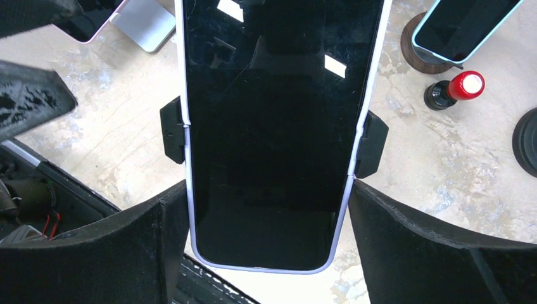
Input: To make the red knob as far from the camera as the phone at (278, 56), which way would the red knob need to move, toward the camera or away from the camera?
Output: Toward the camera
Input: In a mirror-image copy of this picture, where would the black clamp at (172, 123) be relative to the phone: right or left?
Output: Right
Input: After a horizontal flip of the picture, which one should I tell a viewer is the rightmost, the black clamp or the red knob?
Output: The black clamp
Input: Of the two sideways gaps around the red knob, is the gap to the left border the smaller one?
Output: No
Input: If you ran a tape measure from the lens to each object, which of the red knob or the black clamp would give the smaller reading?
Output: The black clamp
